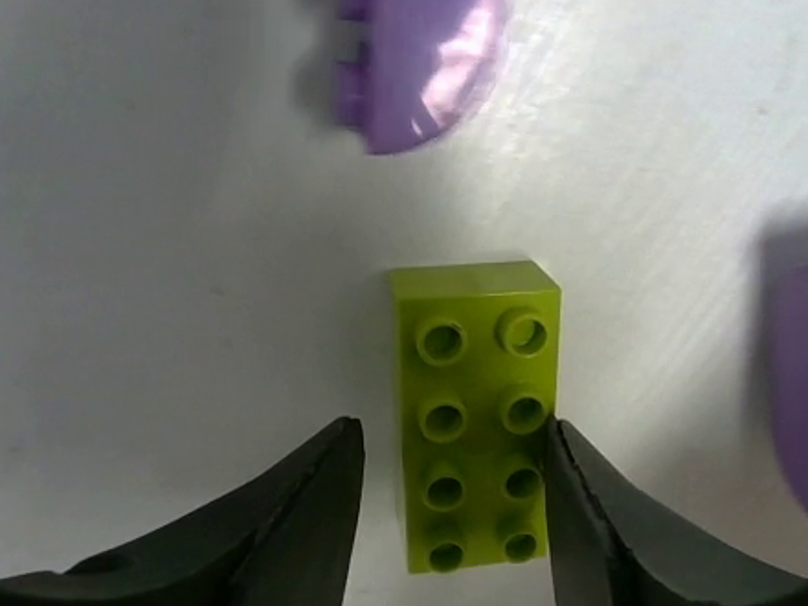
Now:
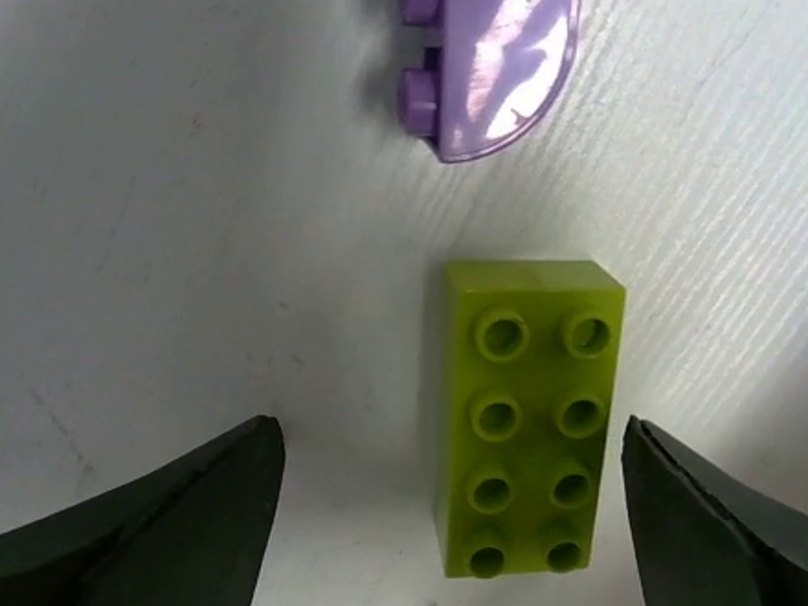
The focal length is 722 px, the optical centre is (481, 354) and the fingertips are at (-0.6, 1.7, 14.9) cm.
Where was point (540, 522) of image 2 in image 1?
[495, 516]
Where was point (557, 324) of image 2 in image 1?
[495, 326]
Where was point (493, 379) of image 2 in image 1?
[436, 382]
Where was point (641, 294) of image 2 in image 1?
[577, 294]
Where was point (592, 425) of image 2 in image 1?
[536, 421]
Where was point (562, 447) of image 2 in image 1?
[509, 443]
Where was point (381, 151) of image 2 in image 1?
[317, 144]
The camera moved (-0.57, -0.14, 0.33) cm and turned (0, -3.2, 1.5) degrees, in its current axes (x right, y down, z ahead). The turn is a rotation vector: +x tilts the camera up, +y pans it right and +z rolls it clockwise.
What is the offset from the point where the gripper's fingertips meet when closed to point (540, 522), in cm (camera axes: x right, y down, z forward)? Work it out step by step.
In image 1: (495, 516)
Lens distortion: small
Corrected for the turn = (495, 516) rotated by (0, 3.2, -1.5) degrees = (540, 516)
Disparity in y = 516 - 522 = -6 px, too small to triangulate
Depth by eye ~ 14.7 cm
Right of the camera = (x - centre x) * depth / focal length = (540 - 481) * 14.7 / 722 = 1.2 cm
Down from the camera = (y - centre y) * depth / focal length = (522 - 354) * 14.7 / 722 = 3.4 cm
Offset = (right, down, depth) - fingertips = (1.2, 3.4, 14.7) - (-0.6, 1.7, 14.9) = (1.8, 1.7, -0.2) cm
Between the fingers? yes
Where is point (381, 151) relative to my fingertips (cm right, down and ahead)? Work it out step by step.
In image 1: (317, 144)
Lens distortion: small
Corrected for the turn = (317, 144) rotated by (0, 3.2, -1.5) degrees = (354, 150)
Disparity in x = 354 - 381 = -27 px
Pixels from centre = 354 - 481 = -127 px
Depth = (focal length * move right - pixels from centre * move ahead) / disparity = (722 * (-0.57) - (-127) * 0.33) / (-27) = (-411.54 - (-41.91)) / (-27) = -369.63 / (-27) = 13.7 cm
Right of the camera = (x - centre x) * depth / focal length = (381 - 481) * 13.7 / 722 = -1.9 cm
Down from the camera = (y - centre y) * depth / focal length = (151 - 354) * 13.7 / 722 = -3.9 cm
Offset = (right, down, depth) - fingertips = (-1.9, -3.9, 13.7) - (-0.6, 1.7, 14.9) = (-1.3, -5.6, -1.2) cm
Between the fingers? no
